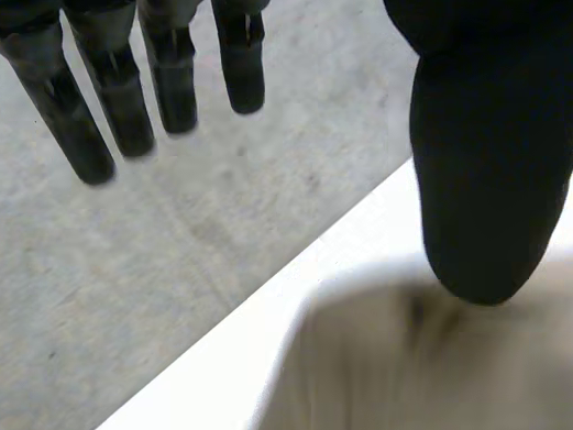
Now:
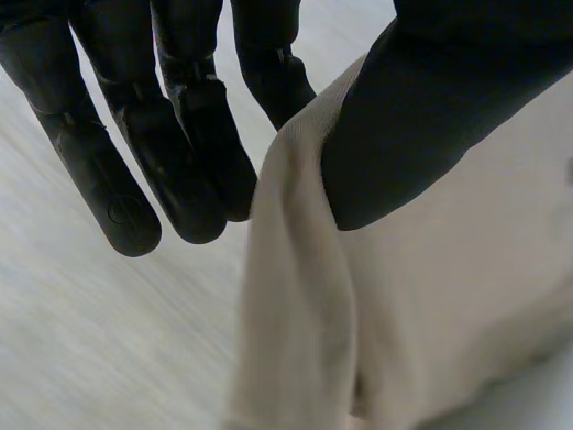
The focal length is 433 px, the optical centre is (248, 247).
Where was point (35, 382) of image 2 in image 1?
out of view
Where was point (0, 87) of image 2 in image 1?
out of view
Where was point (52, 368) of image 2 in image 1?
out of view
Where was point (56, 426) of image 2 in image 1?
out of view
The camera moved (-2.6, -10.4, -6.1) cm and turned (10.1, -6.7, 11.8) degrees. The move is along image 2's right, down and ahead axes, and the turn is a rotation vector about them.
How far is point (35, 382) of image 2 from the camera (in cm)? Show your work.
In image 1: out of view, so can't triangulate
Estimated depth ~ 53.8 cm
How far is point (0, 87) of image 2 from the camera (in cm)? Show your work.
In image 1: out of view, so can't triangulate
Estimated depth ~ 62.7 cm
